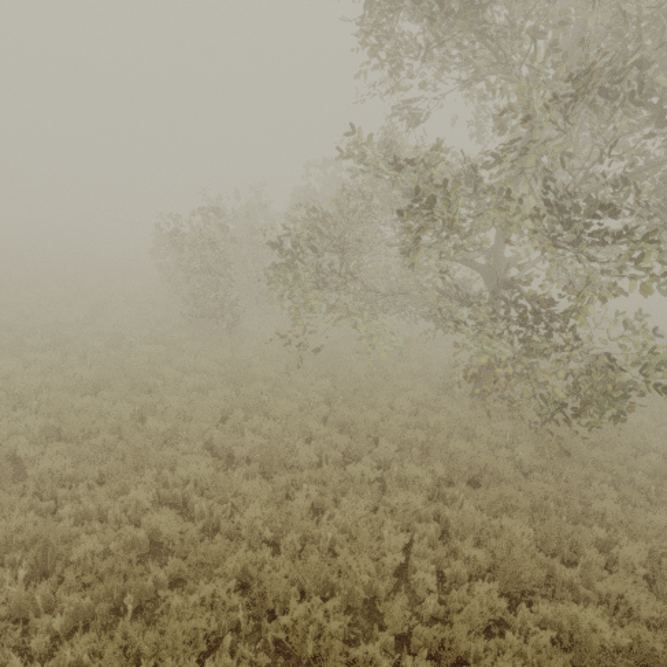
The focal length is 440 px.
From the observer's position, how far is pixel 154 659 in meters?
4.41

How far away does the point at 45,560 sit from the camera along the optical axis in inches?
215

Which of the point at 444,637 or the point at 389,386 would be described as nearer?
the point at 444,637

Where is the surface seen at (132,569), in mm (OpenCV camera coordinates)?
(-2652, 3092, 5623)

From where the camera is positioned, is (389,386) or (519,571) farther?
(389,386)

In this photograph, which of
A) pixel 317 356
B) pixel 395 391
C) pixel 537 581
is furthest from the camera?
pixel 317 356

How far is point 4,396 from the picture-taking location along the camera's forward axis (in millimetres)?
9004

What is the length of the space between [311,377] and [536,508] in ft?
21.5

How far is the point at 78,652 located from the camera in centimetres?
436

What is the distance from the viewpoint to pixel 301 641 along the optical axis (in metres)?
4.96

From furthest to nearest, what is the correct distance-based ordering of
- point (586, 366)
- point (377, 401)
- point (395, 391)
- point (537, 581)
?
point (395, 391)
point (377, 401)
point (586, 366)
point (537, 581)

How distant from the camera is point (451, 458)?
9877 millimetres

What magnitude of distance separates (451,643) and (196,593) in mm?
3138

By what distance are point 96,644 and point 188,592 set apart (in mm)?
1162

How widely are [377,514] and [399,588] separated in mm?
1223

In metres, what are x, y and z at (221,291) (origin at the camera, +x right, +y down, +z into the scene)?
(-4.06, -1.52, 15.55)

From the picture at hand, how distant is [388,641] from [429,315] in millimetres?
8564

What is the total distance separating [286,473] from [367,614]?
9.76 feet

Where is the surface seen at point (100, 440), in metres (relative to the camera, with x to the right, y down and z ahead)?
(-4.28, 1.96, 7.84)

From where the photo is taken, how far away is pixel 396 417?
10747 millimetres

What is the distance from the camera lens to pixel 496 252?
12164mm

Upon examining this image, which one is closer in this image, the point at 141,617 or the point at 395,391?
the point at 141,617

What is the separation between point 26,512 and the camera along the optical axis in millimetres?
6253
